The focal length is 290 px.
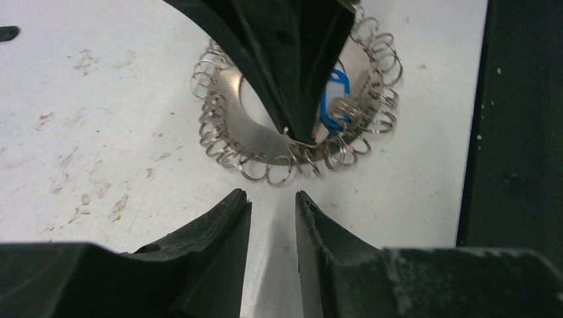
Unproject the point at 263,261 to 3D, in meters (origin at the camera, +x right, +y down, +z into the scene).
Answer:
(-0.010, 0.063, 0.182)

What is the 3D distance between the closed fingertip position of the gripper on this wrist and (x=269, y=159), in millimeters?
62

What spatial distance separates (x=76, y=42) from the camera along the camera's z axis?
304mm

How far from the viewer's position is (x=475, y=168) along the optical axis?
0.597 feet

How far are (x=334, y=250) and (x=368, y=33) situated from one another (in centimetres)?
22.0

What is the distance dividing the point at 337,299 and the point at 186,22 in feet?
0.999

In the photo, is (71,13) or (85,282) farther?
(71,13)

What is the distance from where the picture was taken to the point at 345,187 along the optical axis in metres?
0.191

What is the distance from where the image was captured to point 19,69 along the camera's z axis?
0.302m

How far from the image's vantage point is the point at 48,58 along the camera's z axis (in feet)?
0.988

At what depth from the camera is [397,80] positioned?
0.216 meters

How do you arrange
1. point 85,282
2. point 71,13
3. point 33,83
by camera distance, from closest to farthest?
point 85,282 → point 33,83 → point 71,13

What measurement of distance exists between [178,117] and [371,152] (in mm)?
156

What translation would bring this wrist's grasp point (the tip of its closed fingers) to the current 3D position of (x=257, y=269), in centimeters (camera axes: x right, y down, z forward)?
(-0.9, 5.1, 3.1)

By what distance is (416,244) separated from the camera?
0.560ft

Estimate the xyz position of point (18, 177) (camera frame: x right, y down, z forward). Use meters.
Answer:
(-0.226, 0.013, 0.245)

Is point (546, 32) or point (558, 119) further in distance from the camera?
point (546, 32)

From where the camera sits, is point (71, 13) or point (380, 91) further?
point (71, 13)

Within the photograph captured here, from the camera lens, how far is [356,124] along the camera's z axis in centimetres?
20.6

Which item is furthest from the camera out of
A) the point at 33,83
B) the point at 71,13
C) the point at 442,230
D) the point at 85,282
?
the point at 71,13

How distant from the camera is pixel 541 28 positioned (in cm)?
21.1

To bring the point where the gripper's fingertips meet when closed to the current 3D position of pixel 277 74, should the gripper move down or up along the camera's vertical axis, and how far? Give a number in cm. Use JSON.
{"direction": "up", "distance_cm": 6.1}

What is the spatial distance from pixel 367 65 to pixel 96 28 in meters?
0.287

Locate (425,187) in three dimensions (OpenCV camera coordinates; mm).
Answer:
(93, 16, 183)

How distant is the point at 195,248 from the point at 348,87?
0.602 ft

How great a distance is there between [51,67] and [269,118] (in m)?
0.249

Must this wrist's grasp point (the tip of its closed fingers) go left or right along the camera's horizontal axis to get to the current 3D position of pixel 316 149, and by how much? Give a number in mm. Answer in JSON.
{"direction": "right", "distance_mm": 31}
